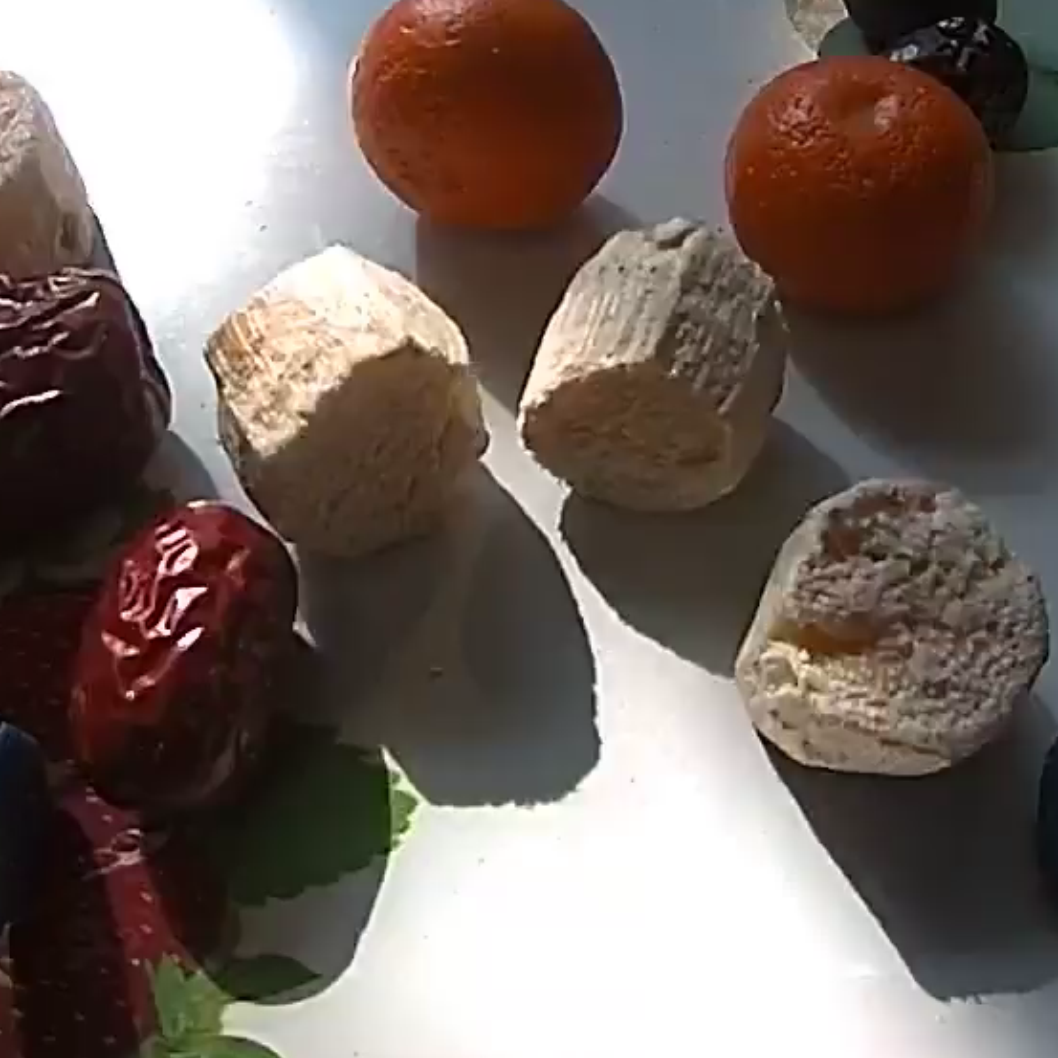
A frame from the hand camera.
A straight line from the beige chunk near <345, 391> to the mandarin near <483, 96> would be 4 cm long.
From the camera's viewpoint, the farther of the mandarin near <483, 96> and the beige chunk near <345, 391> is the mandarin.
Looking through the camera, the red date near <186, 659> is about 10 cm away.
